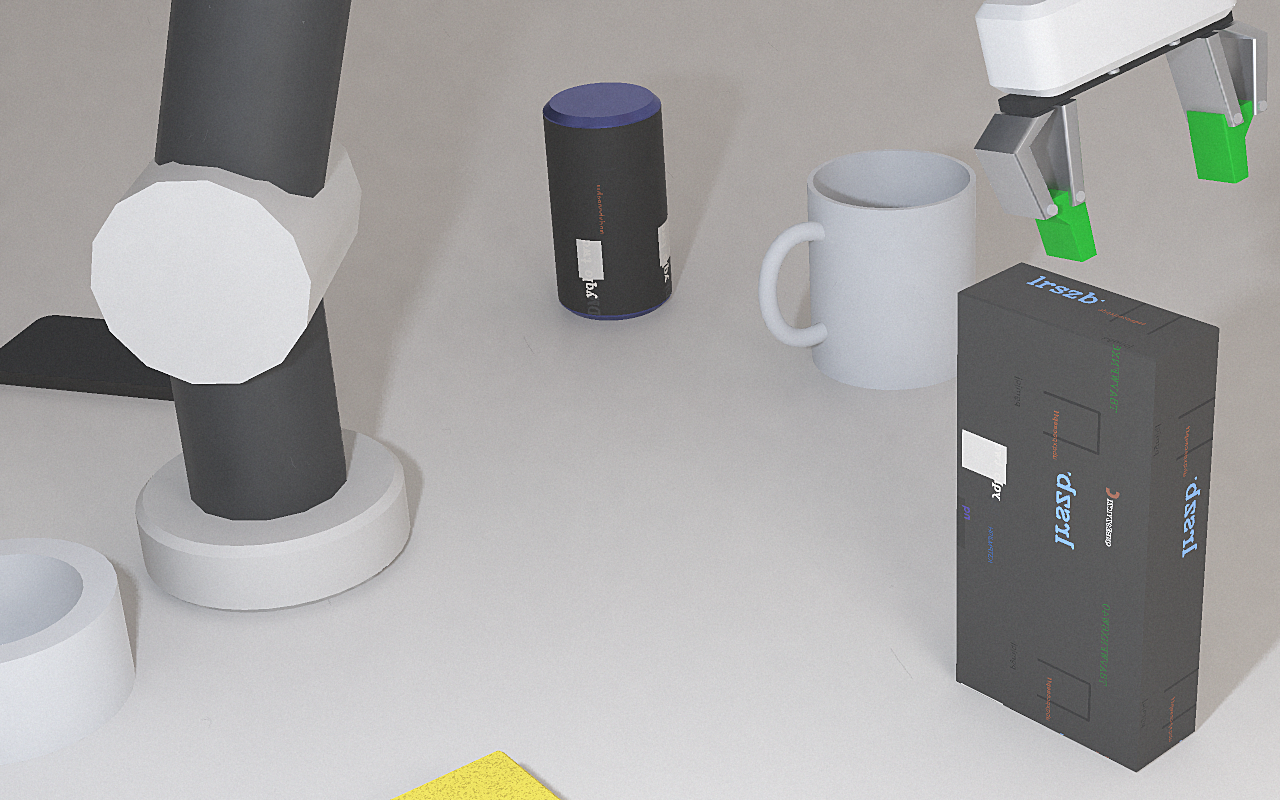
Of the mug at pixel (x=881, y=267) and the box at pixel (x=1083, y=508), the one nearer the lens is the box.
The camera depth at point (x=1278, y=62) is 1602 millimetres.
Relative to the camera, point (x=1012, y=153) sits at a depth of 893 millimetres.
The depth of the can at pixel (x=608, y=200) is 1239 millimetres.
From where the picture was taken, point (x=211, y=432) is about 1005 millimetres away.
Relative to the camera, point (x=920, y=363) sits at a depth of 1172 millimetres.
In this photo, of point (x=657, y=289) and point (x=306, y=365), the one closer to the camera is point (x=306, y=365).
The straight-line distance between point (x=920, y=363) and the mug at pixel (x=881, y=267) is 59 millimetres.
